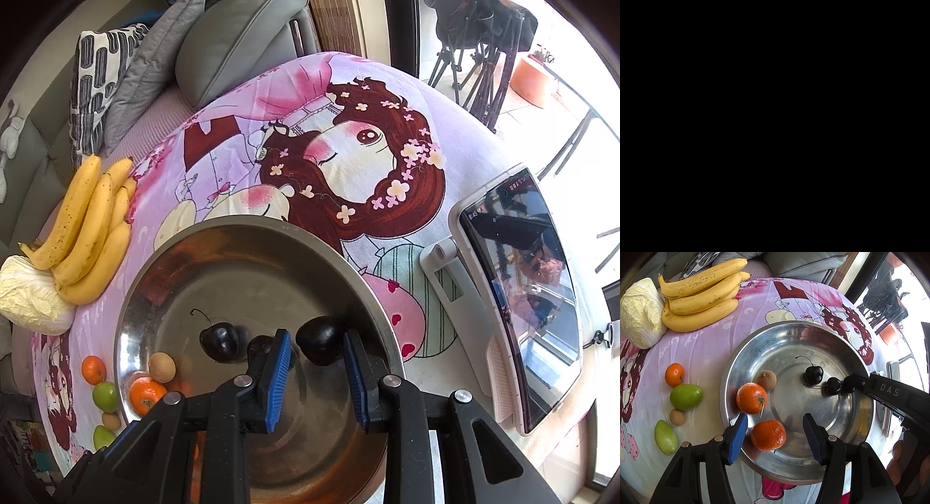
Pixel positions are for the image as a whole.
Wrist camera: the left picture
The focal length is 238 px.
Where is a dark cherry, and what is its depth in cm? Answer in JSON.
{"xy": [320, 343], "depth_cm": 12.0}
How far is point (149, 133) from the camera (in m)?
0.313
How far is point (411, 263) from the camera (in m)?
0.148
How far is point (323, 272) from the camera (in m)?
0.135
